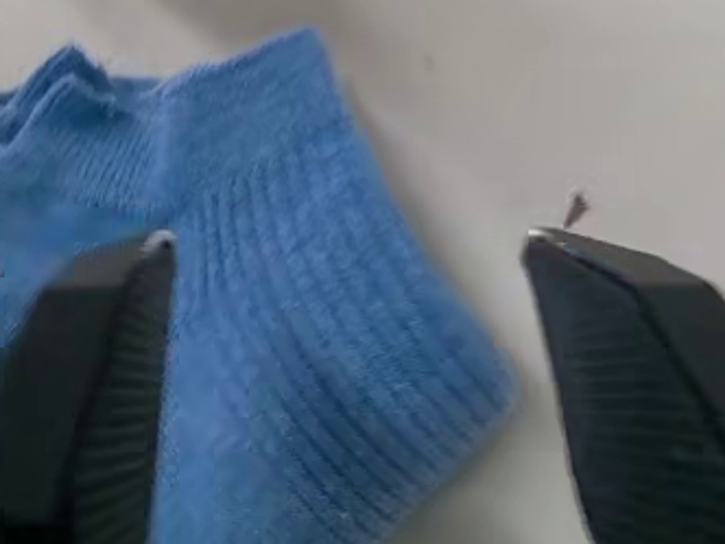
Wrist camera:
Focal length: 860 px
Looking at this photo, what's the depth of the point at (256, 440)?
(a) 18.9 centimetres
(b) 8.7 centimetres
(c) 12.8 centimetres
c
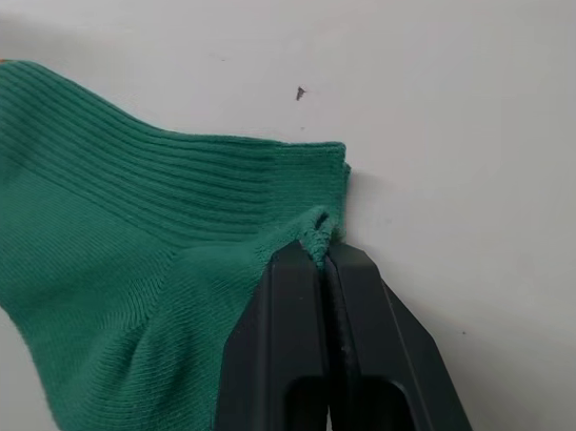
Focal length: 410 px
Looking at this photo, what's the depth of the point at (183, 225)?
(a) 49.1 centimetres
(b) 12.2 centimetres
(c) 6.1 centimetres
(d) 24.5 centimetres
b
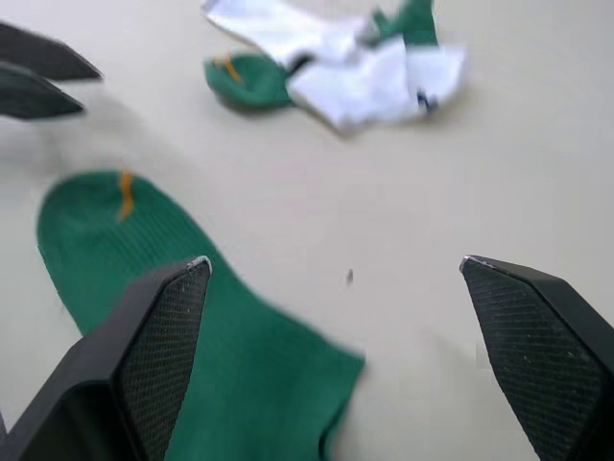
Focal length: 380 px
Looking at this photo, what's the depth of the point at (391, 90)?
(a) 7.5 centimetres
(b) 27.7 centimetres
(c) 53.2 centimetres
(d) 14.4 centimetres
b
